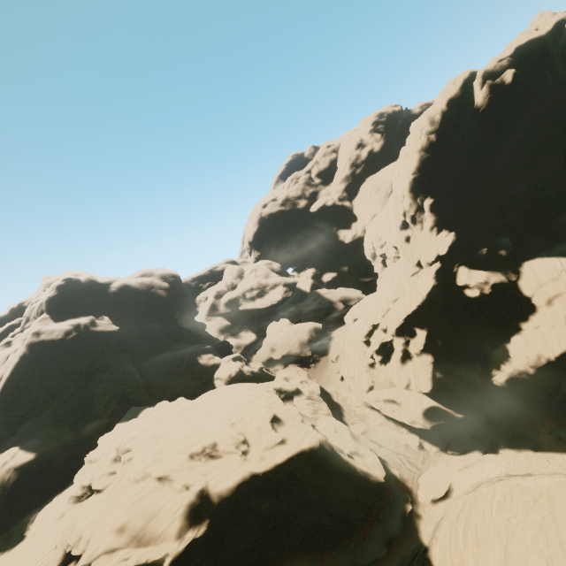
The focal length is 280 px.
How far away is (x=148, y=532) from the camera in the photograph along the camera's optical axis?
73.0 feet

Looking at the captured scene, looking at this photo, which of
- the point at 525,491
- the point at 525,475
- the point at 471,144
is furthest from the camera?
the point at 471,144

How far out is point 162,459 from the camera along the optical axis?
1145 inches

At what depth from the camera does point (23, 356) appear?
47.3m

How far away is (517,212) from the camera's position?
3819cm

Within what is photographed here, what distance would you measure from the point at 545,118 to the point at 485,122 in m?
7.08

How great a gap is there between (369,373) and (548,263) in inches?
1123

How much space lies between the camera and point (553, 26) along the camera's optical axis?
34.0 metres

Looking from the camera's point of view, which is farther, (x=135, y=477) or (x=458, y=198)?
(x=458, y=198)

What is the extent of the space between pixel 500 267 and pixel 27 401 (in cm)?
7256

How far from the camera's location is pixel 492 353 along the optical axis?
33.8 m

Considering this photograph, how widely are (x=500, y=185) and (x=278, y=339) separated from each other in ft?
178

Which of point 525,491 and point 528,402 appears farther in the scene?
point 528,402

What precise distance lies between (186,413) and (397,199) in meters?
46.6

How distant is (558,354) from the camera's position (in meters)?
28.7

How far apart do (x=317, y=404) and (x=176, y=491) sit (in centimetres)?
2663

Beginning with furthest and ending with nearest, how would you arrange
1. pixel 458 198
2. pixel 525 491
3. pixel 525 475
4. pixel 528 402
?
1. pixel 458 198
2. pixel 528 402
3. pixel 525 475
4. pixel 525 491

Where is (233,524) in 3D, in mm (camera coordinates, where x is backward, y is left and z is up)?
(-25312, 4469, -21634)

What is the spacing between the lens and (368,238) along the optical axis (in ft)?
217

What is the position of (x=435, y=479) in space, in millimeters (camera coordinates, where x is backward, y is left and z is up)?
(-32281, -17402, -22446)

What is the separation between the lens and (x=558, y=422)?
3200 centimetres

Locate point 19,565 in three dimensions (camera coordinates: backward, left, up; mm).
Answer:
(-25359, 23656, -25320)

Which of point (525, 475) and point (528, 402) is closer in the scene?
point (525, 475)
